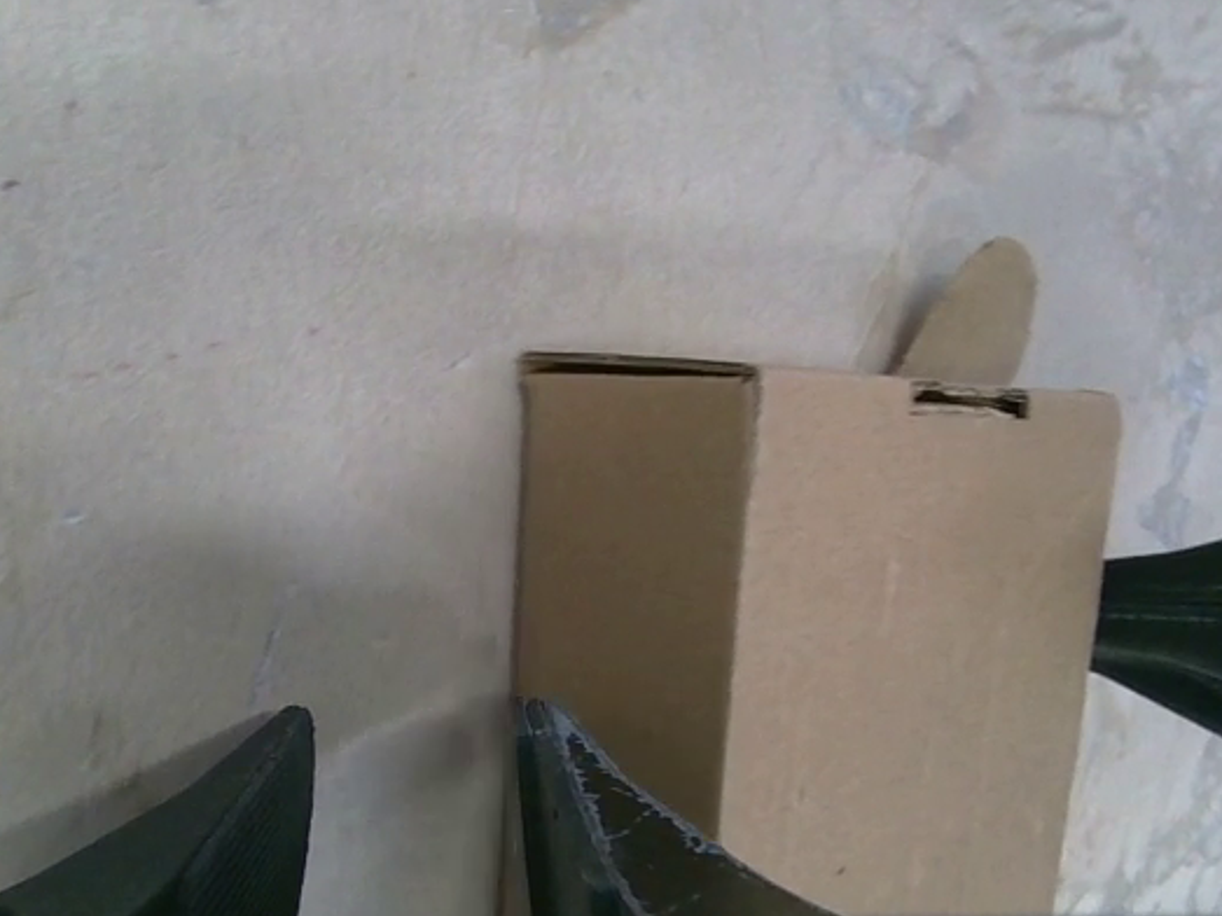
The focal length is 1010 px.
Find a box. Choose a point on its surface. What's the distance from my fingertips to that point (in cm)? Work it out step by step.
Where the fingertips would meet: at (423, 714), depth ~ 14.8 cm
Box: at (807, 566), depth ~ 13.1 cm
Ahead = object depth - fingertip depth = 13.1 - 14.8 = -1.7 cm
Right of the fingertips ~ 5.1 cm
Down from the fingertips ~ -2.2 cm
Straight-line distance = sqrt(ahead**2 + right**2 + down**2) = sqrt((-1.7)**2 + 5.1**2 + (-2.2)**2) = 5.8 cm
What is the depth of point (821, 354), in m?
0.204
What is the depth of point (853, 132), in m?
0.201
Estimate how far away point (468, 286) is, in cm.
15.8
